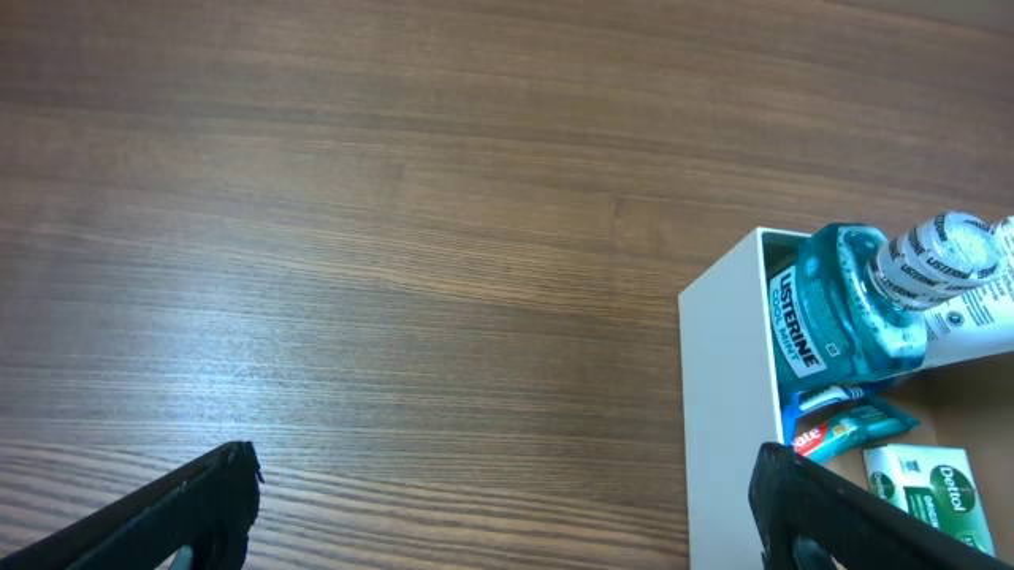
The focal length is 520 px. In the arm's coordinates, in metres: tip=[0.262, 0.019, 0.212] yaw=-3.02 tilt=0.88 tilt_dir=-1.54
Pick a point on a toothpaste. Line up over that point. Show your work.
Toothpaste: pixel (875, 420)
Going straight down, the gripper lands at: (462, 500)
Error right in the image ≈ 0.264 m
Error up in the image ≈ 0.048 m
Image right, in the arm's axes = (cos(yaw), sin(yaw)) = (cos(-3.02), sin(-3.02)) = (-0.993, -0.121)
Image up, in the arm's axes = (-sin(yaw), cos(yaw)) = (0.121, -0.993)
Move = error right × image right + error up × image up = 0.264 × (-0.993, -0.121) + 0.048 × (0.121, -0.993) = (-0.256, -0.080) m
Goal = tip + move = (0.262, 0.019) + (-0.256, -0.080) = (0.006, -0.061) m
Distance to move = √((-0.256)² + (-0.080)²) = 0.268 m
Lined up already (within 0.02 m)? 0.268 ≥ 0.02, so no
